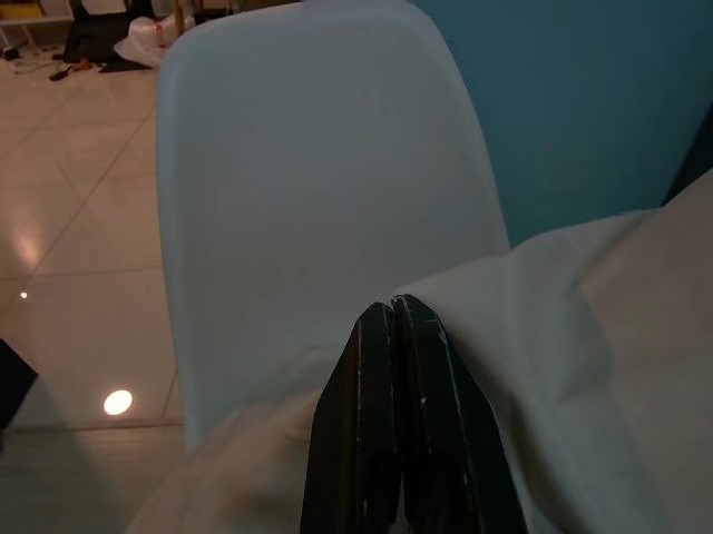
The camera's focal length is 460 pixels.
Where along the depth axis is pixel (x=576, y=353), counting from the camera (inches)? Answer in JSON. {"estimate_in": 4.1}
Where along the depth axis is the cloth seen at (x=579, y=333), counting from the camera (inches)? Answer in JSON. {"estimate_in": 4.3}
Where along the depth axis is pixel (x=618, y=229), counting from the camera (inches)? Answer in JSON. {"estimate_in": 5.4}
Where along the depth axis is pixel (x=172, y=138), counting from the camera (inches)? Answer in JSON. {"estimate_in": 14.7}
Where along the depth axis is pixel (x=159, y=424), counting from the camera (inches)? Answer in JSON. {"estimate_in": 34.2}
